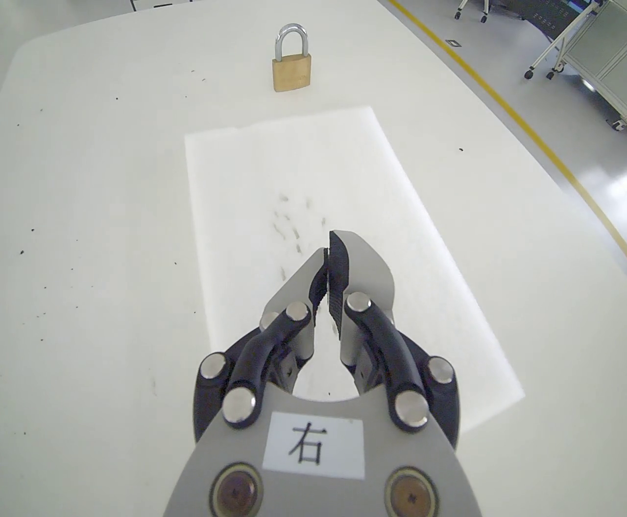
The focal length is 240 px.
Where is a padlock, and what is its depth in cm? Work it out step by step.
Location: (291, 65)
Edges: (274, 57), (311, 57)
Size in pixels = 311 − 274 = 37 px
Actual size ≈ 4.1 cm
Depth = focal length × actual size ÷ size in pixels = 240 × 4.1 ÷ 37 = 26.6 cm
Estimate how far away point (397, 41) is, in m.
0.351
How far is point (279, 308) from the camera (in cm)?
9.3
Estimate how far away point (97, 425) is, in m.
0.128
